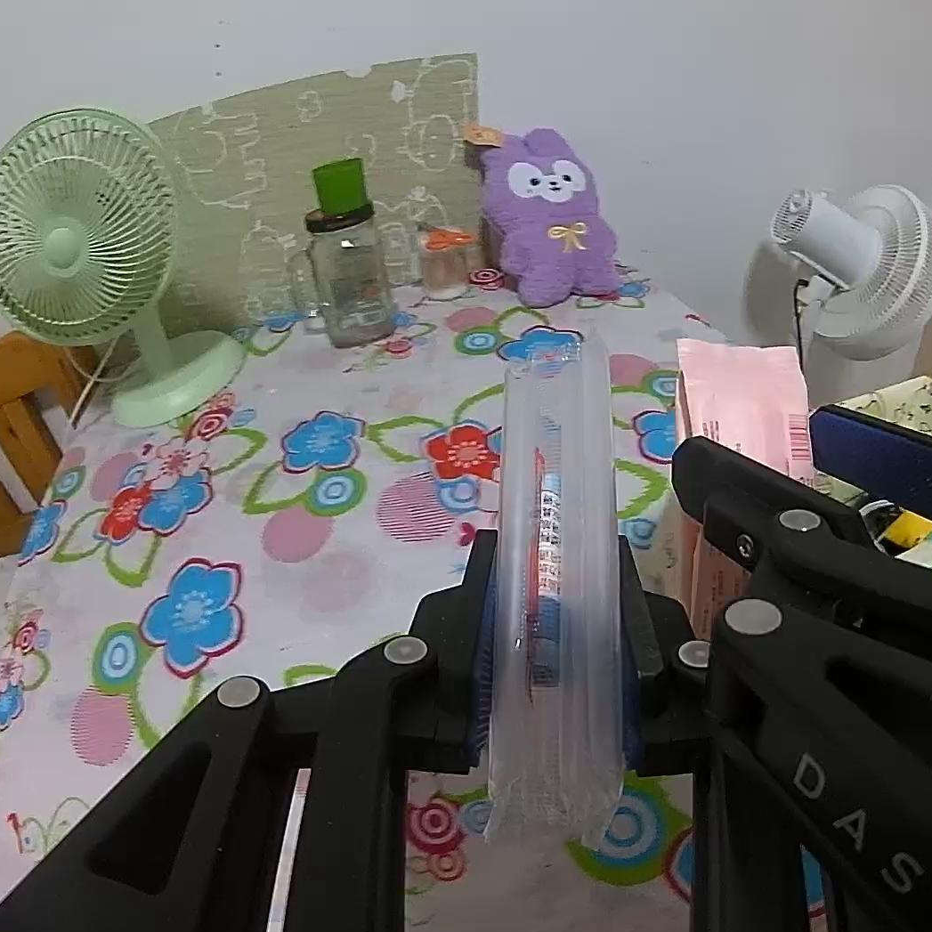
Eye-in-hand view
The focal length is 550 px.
<question>Taking x as the pixel column, increasing rightward, which object would argmin over x return: the pink packet near (x=740, y=396) or the purple plush toy? Format: JSON</question>
<answer>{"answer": "the purple plush toy"}</answer>
<question>Suppose a fan blew on the pink packet near (x=740, y=396) from the side that faces the centre of the picture. Which way would it get pushed, left or right? Format: JSON</question>
<answer>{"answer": "right"}</answer>
<question>Suppose the purple plush toy slid a tiny bit right within the picture. Would its on-screen distance from the white fan grow? Format: JSON</question>
<answer>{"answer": "no"}</answer>
<question>Of the statements the pink packet near (x=740, y=396) is nearer or the white fan is nearer, regarding closeness to the lens, which one holds? Format: JSON</question>
<answer>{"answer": "the pink packet is nearer"}</answer>
<question>Assuming identical actual sizes, which would cover fewer pixels: the pink packet near (x=740, y=396) or the white fan? Format: JSON</question>
<answer>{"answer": "the white fan"}</answer>
